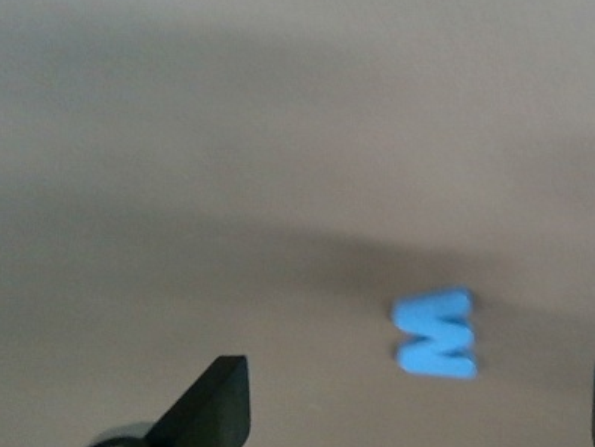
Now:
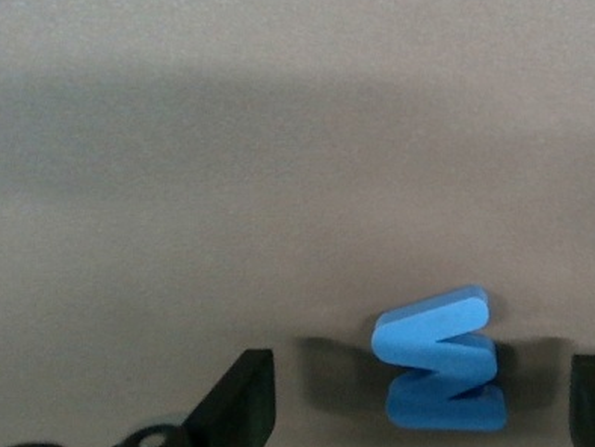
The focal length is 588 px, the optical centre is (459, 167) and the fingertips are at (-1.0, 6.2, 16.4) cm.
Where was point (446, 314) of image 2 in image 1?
[440, 303]
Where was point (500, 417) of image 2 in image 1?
[473, 369]
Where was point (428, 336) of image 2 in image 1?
[427, 315]
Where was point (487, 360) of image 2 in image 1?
[467, 334]
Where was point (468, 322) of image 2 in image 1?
[456, 308]
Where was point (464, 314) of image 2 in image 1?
[453, 304]
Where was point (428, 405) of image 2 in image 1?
[424, 358]
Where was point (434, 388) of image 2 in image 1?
[429, 347]
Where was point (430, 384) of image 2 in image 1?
[427, 344]
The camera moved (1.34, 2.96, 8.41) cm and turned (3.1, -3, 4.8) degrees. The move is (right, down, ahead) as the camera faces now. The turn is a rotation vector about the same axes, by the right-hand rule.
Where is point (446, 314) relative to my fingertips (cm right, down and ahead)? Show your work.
Match in image 1: (440, 303)
Lens distortion: small
With the camera's turn undone = (440, 303) rotated by (-3.1, 3, -4.8) degrees = (484, 337)
Disparity in x = 484 - 446 = 38 px
Pixels from centre = 484 - 459 = 25 px
Depth = (focal length · move right - pixels from centre · move ahead) / disparity = (588 · 1.34 - 25 · 8.41) / 38 = (787.92 - 210.25) / 38 = 577.67 / 38 = 15.2 cm
Right of the camera = (x - centre x) · depth / focal length = (446 - 459) · 15.2 / 588 = -0.3 cm
Down from the camera = (y - centre y) · depth / focal length = (314 - 167) · 15.2 / 588 = 3.8 cm
Offset = (right, down, depth) - fingertips = (-0.3, 3.8, 15.2) - (-1.0, 6.2, 16.4) = (0.7, -2.4, -1.2) cm
Would closing now pinch that exact spot? no
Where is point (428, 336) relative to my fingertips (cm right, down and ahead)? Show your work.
Match in image 1: (427, 315)
Lens distortion: small
With the camera's turn undone = (427, 315) rotated by (-3.1, 3, -4.8) degrees = (472, 350)
Disparity in x = 472 - 428 = 44 px
Pixels from centre = 472 - 459 = 13 px
Depth = (focal length · move right - pixels from centre · move ahead) / disparity = (588 · 1.34 - 13 · 8.41) / 44 = (787.92 - 109.33) / 44 = 678.59 / 44 = 15.4 cm
Right of the camera = (x - centre x) · depth / focal length = (428 - 459) · 15.4 / 588 = -0.8 cm
Down from the camera = (y - centre y) · depth / focal length = (336 - 167) · 15.4 / 588 = 4.4 cm
Offset = (right, down, depth) - fingertips = (-0.8, 4.4, 15.4) - (-1.0, 6.2, 16.4) = (0.2, -1.8, -1.0) cm
Would closing now pinch that exact spot? no
